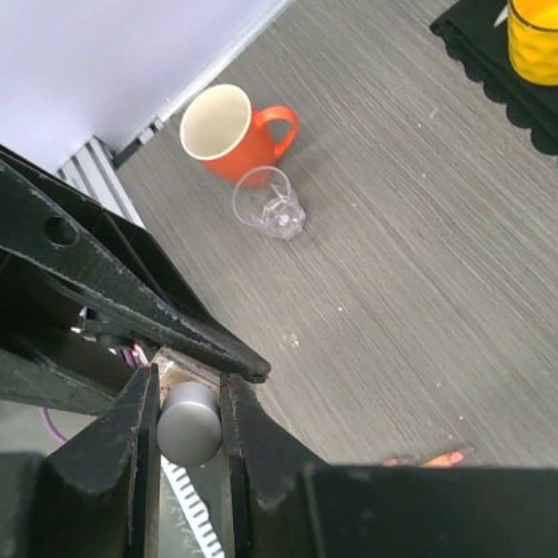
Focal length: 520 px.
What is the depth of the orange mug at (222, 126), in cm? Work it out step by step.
True span ≈ 11.3 cm
Edges: (188, 109), (281, 155)
Apparent span = √((281 - 188)² + (155 - 109)²) = 104 px
Distance = focal length · true span / apparent span = 520 · 11.3 / 104 = 56.5 cm
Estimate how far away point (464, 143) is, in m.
0.51
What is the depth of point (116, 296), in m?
0.15
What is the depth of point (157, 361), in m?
0.16
